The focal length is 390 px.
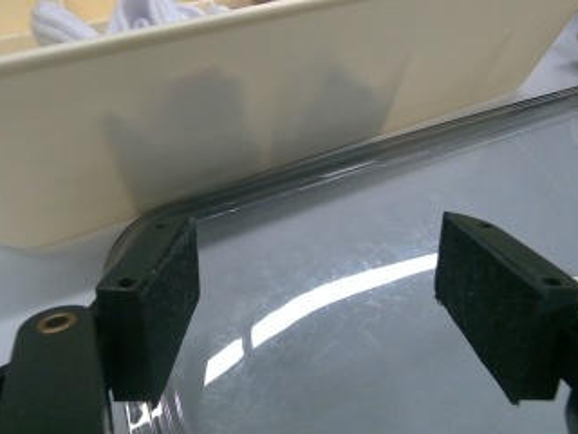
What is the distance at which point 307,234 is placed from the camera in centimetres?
15.6

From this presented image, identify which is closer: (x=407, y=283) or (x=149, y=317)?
(x=149, y=317)

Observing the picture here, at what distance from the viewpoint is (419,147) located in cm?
18.8

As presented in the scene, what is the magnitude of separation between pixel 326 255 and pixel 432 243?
44 mm

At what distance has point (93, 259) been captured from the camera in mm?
143

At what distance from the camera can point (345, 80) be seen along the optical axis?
0.145 metres

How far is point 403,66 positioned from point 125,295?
135mm

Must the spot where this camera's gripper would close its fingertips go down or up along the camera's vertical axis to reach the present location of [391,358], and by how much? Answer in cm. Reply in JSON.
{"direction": "down", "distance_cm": 3.9}

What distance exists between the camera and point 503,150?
0.631 ft

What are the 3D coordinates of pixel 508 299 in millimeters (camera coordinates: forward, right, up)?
(69, 38, -14)

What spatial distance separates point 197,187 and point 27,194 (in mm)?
57

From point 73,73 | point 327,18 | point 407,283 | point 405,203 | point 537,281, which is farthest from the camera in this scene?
point 405,203

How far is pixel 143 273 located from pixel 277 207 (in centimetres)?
9.6

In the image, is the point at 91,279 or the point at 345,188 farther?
the point at 345,188

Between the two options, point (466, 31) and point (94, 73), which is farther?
point (466, 31)

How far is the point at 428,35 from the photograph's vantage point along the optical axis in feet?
0.481

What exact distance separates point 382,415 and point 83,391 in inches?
3.76

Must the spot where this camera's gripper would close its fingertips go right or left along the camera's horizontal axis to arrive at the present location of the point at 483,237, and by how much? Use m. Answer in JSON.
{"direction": "right", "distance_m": 0.031}

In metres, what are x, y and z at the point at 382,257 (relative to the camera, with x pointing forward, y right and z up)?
(0.152, 0.036, -0.016)

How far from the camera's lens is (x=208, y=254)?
148mm

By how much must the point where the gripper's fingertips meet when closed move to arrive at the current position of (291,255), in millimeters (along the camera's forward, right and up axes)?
(37, -6, -7)

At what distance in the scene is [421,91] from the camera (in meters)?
0.175

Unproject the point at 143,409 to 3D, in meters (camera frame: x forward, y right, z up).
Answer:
(0.113, -0.043, -0.056)

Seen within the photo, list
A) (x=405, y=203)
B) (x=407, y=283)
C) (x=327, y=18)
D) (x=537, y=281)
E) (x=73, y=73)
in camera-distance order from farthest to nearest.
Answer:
1. (x=405, y=203)
2. (x=407, y=283)
3. (x=327, y=18)
4. (x=73, y=73)
5. (x=537, y=281)

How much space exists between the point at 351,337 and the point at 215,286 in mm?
50

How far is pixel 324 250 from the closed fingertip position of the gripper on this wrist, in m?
0.040

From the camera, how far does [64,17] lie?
0.114m
